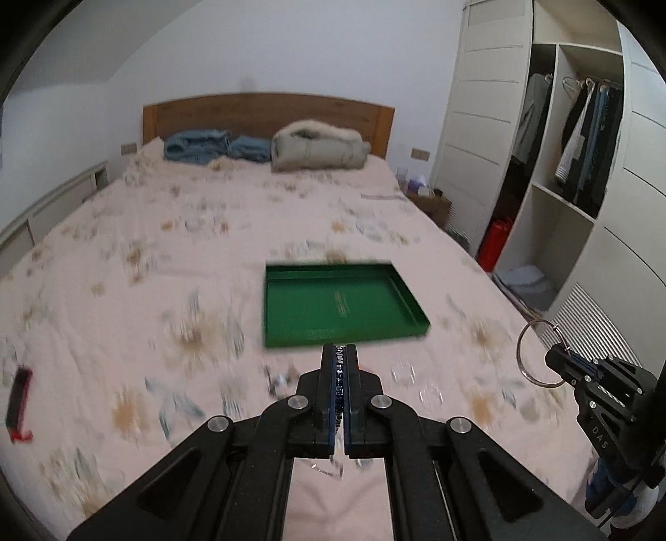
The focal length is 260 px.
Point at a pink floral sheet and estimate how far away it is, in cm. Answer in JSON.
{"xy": [132, 314], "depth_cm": 39.0}
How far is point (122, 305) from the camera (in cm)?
39.9
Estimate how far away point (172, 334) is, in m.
0.381
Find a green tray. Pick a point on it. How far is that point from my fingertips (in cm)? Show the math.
Where the fingertips would meet: pixel (337, 349), depth ≈ 13.1 cm
Green tray: pixel (359, 301), depth ≈ 54.0 cm
Ahead = object depth − fingertip depth = 54.0 − 13.1 = 40.9 cm
Right of the fingertips ≈ 4.5 cm
Down from the fingertips ≈ 0.4 cm
Total distance = √(ahead² + right² + down²) = √(40.9² + 4.5² + 0.4²) = 41.1 cm
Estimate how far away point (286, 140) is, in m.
1.247
